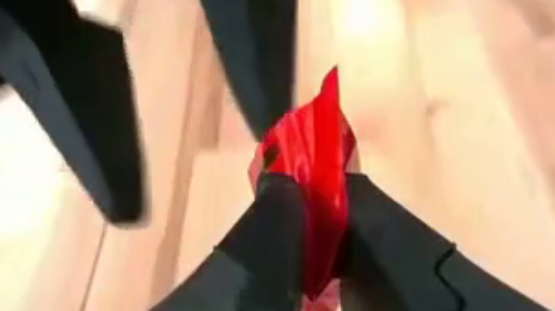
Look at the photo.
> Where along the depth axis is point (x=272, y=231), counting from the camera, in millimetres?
81 millimetres.
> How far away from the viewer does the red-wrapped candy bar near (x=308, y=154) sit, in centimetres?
Looks like 10.0 centimetres.
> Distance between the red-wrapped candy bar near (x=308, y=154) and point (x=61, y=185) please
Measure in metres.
Somewhere around 0.283 metres.
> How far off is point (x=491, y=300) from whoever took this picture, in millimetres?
Roughly 65 millimetres from the viewpoint.
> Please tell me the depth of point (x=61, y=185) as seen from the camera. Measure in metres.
Estimated at 0.349 metres.
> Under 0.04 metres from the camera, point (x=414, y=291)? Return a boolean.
false
